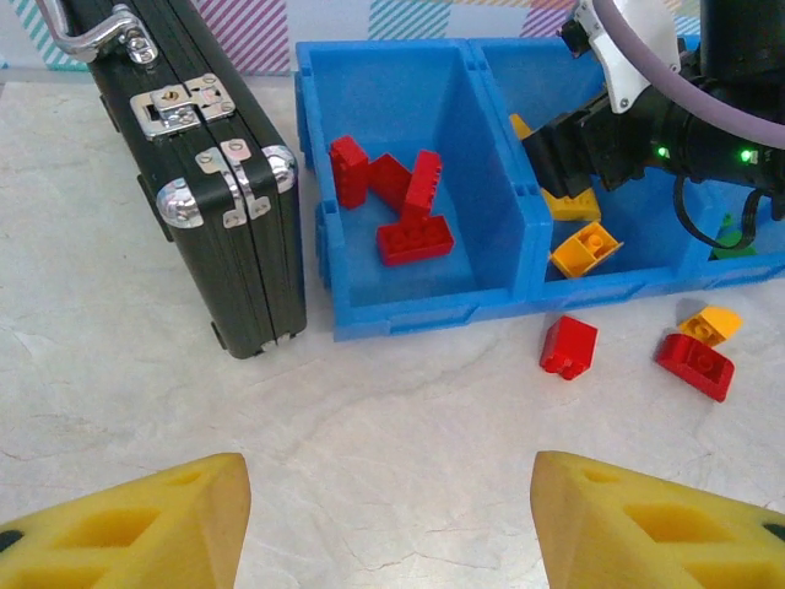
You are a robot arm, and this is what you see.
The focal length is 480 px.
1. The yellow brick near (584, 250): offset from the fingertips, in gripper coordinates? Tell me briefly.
Move 176 mm right, 78 mm down and 331 mm forward.
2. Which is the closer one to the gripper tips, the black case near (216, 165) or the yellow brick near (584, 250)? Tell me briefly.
It's the black case.
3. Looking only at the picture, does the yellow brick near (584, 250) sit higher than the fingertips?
Yes.
